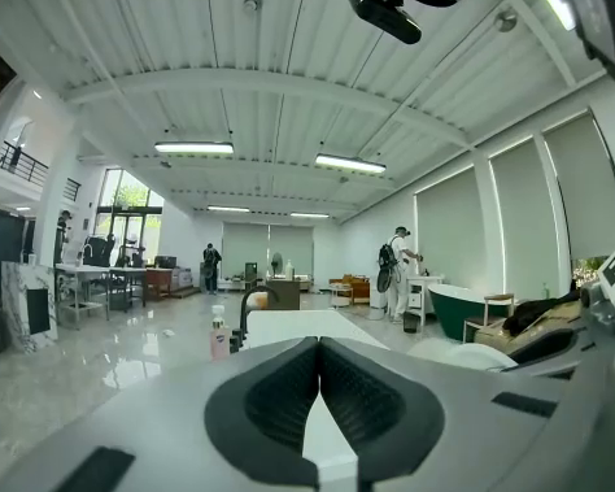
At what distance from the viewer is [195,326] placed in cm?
265.0

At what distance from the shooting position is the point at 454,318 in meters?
1.967

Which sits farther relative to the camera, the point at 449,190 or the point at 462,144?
the point at 449,190

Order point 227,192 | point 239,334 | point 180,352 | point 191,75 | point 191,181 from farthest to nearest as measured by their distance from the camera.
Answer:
point 227,192 → point 191,181 → point 180,352 → point 191,75 → point 239,334

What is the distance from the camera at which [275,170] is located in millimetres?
3433

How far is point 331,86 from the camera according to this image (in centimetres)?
168.9

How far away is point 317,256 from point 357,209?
172.3 centimetres

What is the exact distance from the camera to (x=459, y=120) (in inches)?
74.98

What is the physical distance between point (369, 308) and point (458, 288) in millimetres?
2189

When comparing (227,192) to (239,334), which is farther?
(227,192)

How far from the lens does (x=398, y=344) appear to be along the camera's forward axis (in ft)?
7.095

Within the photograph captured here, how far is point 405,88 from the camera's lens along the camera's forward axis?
1.641 metres

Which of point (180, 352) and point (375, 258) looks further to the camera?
point (375, 258)

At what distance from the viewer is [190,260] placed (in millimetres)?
4909

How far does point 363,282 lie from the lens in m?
4.749

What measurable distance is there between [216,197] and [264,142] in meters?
2.682

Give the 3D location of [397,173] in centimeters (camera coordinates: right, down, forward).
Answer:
(183.7, -148.4, 361.6)

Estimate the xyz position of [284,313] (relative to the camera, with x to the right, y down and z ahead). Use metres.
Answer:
(-0.192, 0.568, 1.600)

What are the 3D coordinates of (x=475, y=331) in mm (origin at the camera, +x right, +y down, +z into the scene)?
(1555, 820, 1398)

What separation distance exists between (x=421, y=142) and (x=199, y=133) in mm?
3372

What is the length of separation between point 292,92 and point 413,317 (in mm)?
3388

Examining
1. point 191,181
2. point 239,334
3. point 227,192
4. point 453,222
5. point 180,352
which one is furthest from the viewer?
point 227,192

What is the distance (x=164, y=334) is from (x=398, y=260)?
12.145 feet
